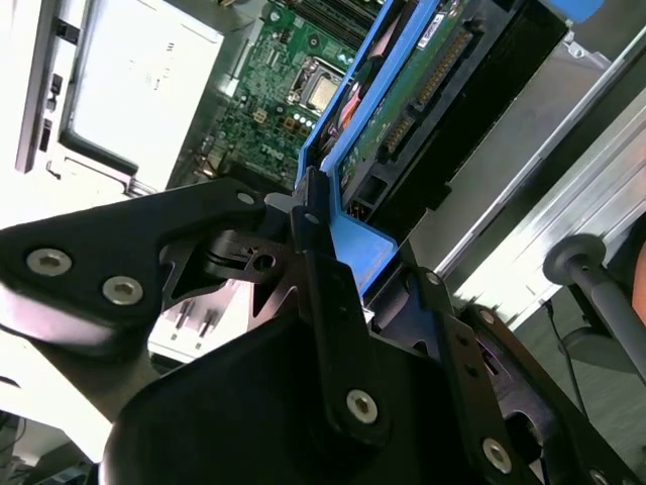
<question>What's the range from the camera to the spot at pixel <115, 392>?</question>
<answer>6.3 centimetres</answer>
<question>How far from the camera would you say the spot at pixel <478, 353> is?</question>
<answer>9.4 centimetres</answer>
<question>Quick one: depth of the spot at pixel <509, 279>?</question>
<answer>56.6 centimetres</answer>
<question>If I'm looking through this camera, how far away is the spot at pixel <308, 407>?</question>
<answer>6.6 centimetres</answer>
<question>From the camera's point of view, which is nearer: the spot at pixel <536, 344> or the spot at pixel <246, 217>?</question>
<answer>the spot at pixel <246, 217></answer>
